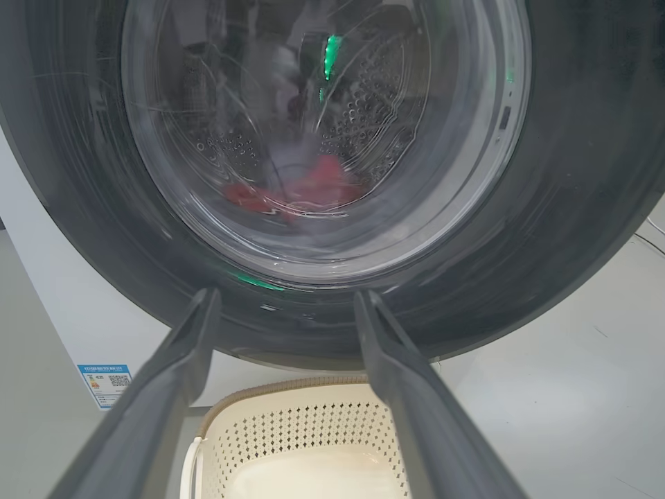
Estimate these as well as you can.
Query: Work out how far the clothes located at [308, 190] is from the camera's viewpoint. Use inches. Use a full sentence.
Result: The clothes located at [308, 190] lies at roughly 15.6 in from the camera.
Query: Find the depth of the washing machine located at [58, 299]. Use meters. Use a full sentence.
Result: The camera is separated from the washing machine located at [58, 299] by 0.331 m.
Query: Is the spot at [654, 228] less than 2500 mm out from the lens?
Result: Yes
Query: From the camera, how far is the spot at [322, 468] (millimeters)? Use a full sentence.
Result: The camera sees the spot at [322, 468] at a depth of 460 mm.
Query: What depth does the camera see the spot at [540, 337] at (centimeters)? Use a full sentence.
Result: The spot at [540, 337] lies at roughly 75.3 cm from the camera.
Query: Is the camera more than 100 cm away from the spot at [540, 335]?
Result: No
